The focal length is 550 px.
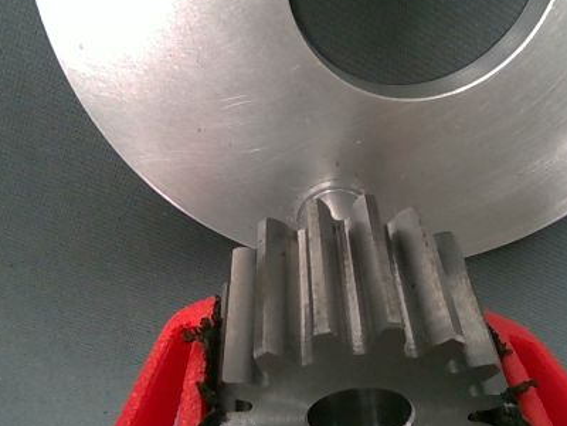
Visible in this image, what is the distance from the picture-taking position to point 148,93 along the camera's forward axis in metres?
0.10

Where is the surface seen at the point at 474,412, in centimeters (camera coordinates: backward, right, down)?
(-8.2, 2.8, 2.9)

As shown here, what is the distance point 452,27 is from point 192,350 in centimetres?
7.6

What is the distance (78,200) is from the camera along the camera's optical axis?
122 mm

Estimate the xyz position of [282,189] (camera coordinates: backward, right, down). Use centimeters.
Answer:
(-11.5, 0.0, -0.5)

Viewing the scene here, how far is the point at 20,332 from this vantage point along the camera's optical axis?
14.3cm

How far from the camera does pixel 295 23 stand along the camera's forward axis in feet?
0.32

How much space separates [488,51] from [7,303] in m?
0.12

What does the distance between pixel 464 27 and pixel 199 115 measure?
5.4 centimetres

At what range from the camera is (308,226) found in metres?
0.08

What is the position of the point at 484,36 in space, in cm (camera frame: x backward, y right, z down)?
(-10.5, 3.9, -3.5)

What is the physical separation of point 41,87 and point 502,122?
0.301 ft

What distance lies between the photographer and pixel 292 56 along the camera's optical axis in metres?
0.10

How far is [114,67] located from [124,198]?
33 mm

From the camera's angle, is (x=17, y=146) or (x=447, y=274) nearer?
(x=447, y=274)

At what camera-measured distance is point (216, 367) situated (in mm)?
81

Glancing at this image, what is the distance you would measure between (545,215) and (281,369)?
7.9 centimetres

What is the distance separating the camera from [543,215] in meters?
0.12

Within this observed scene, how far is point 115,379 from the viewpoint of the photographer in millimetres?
154

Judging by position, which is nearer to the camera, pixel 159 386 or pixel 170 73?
pixel 159 386

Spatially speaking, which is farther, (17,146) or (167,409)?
(17,146)
